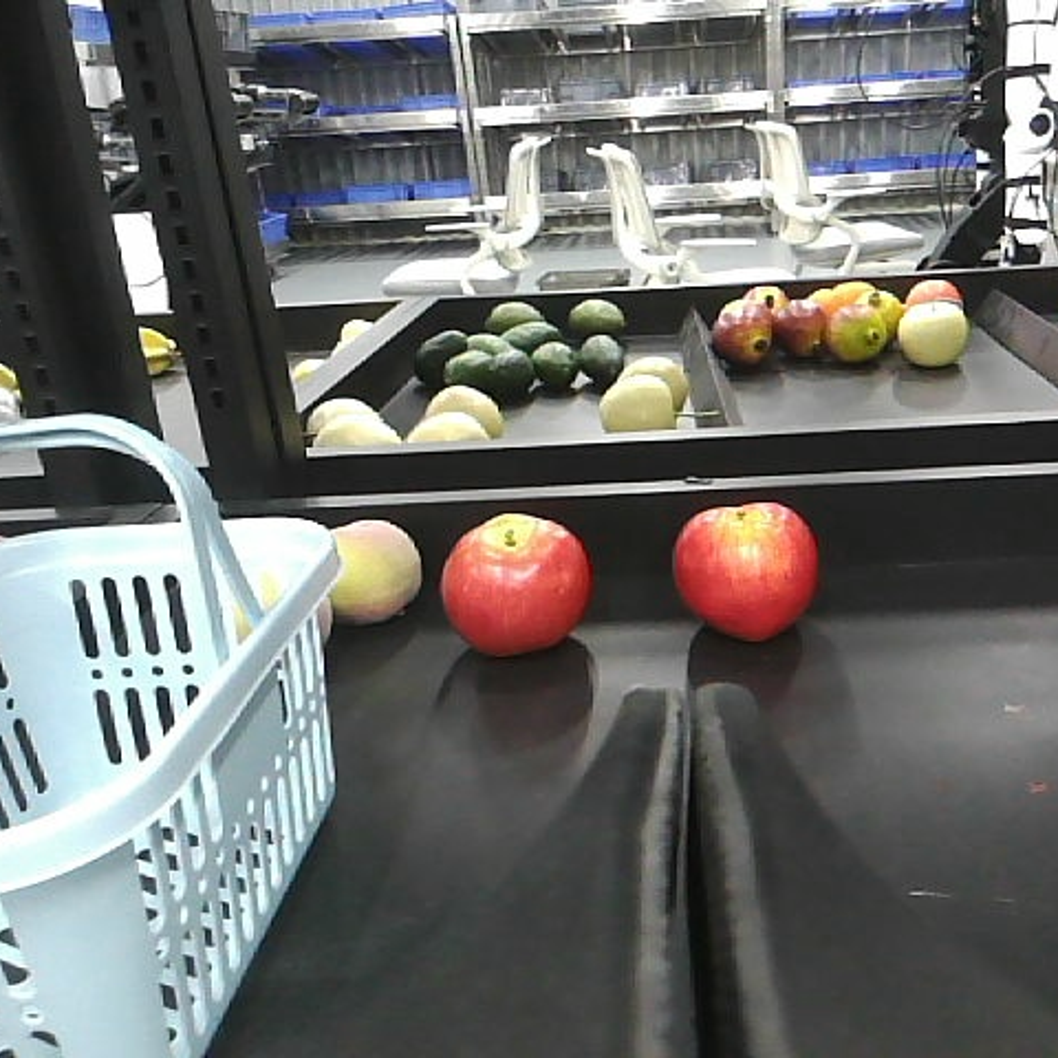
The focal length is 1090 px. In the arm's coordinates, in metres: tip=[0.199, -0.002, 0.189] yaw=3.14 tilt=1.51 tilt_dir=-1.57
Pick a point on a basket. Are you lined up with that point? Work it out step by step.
Basket: pixel (157, 765)
Going straight down, the gripper lands: below the picture
Offset right in the picture ~ -0.176 m
Offset up in the picture ~ 0.201 m
Picture right, in the arm's axes = (cos(yaw), sin(yaw)) = (cos(3.14), sin(3.14)) = (-1.000, 0.002)
Picture up, in the arm's axes = (-sin(yaw), cos(yaw)) = (-0.002, -1.000)
Move = offset right * picture right + offset up * picture up = -0.176 * (-1.000, 0.002) + 0.201 * (-0.002, -1.000) = (0.176, -0.201) m
Target = tip + move = (0.199, -0.002) + (0.176, -0.201) = (0.375, -0.203) m
Distance to move = sqrt(0.176**2 + (-0.201)**2) = 0.267 m
Lined up (within 0.02 m)? 0.267 >= 0.02, so no
